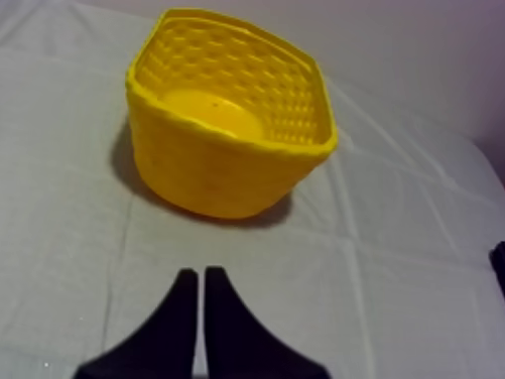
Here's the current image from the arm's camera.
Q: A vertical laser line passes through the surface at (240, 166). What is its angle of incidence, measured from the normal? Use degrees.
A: 83
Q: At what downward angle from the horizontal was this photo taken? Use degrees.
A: 42
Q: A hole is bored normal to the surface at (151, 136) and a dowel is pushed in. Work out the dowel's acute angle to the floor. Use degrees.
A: 13
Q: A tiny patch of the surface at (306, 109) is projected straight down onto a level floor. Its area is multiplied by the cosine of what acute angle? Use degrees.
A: 80
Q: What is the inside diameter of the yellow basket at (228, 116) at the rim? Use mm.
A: 211
